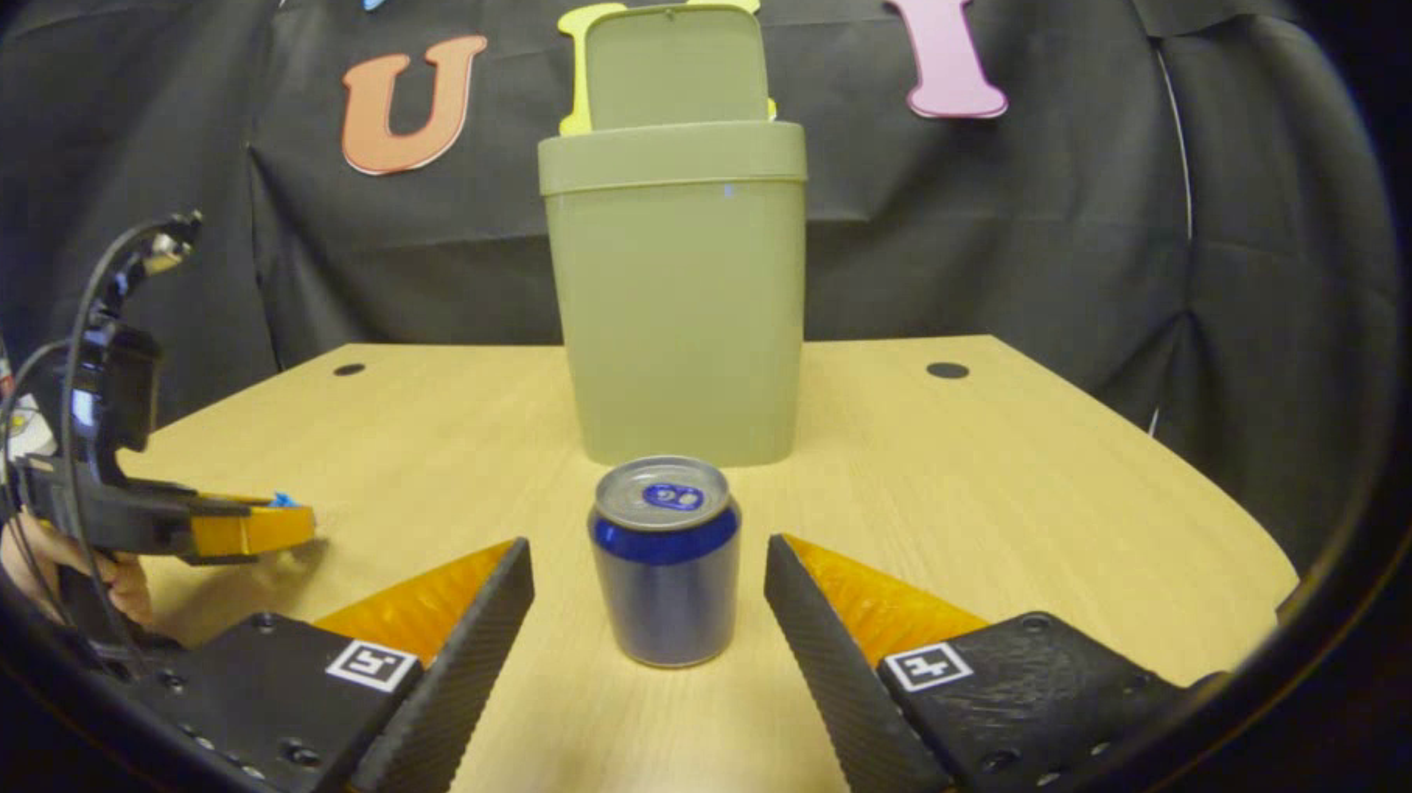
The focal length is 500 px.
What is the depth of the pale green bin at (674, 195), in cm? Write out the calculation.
True size: about 18.5 cm
Edge pixels: (551, 236), (803, 236)
Apparent size = 803 - 551 = 252 px
Distance from the camera = focal length * true size / apparent size = 500 * 18.5 / 252 = 36.7 cm
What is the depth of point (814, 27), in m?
0.634
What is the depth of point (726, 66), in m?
0.461
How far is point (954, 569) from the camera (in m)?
0.232
